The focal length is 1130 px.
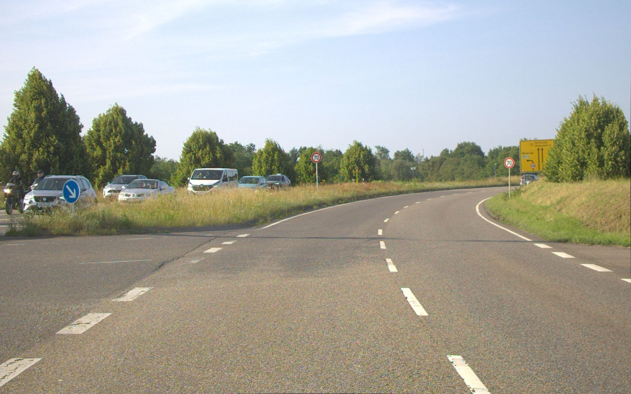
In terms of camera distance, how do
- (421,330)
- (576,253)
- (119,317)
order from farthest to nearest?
(576,253) → (119,317) → (421,330)

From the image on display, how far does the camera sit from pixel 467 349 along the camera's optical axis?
33.0 ft

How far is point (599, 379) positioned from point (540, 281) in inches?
328

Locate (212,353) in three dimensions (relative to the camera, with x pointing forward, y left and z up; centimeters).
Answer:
(954, 86, -135)

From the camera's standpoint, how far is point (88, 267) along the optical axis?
1856 cm

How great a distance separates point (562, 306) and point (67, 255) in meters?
10.7

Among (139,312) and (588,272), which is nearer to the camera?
(139,312)

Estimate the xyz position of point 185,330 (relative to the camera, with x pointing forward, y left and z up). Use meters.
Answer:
(11.16, 1.27, -1.36)

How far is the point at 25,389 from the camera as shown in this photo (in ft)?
26.1

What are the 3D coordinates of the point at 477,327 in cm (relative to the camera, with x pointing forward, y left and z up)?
(1151, -168, -137)

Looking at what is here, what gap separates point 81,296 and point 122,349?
446 centimetres

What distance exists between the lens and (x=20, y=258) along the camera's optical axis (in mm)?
20085

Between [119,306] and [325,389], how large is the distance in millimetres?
5512

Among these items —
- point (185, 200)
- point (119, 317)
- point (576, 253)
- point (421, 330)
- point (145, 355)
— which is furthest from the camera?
point (185, 200)

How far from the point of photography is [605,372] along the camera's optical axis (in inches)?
358

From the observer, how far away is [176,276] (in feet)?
56.1

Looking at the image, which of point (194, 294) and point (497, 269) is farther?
point (497, 269)

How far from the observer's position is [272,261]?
2008 cm

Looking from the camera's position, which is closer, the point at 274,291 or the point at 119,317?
the point at 119,317

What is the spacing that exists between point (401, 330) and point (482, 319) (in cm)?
136

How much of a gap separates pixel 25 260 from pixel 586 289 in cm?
972

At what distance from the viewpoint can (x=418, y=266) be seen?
19601mm

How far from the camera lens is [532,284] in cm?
1644
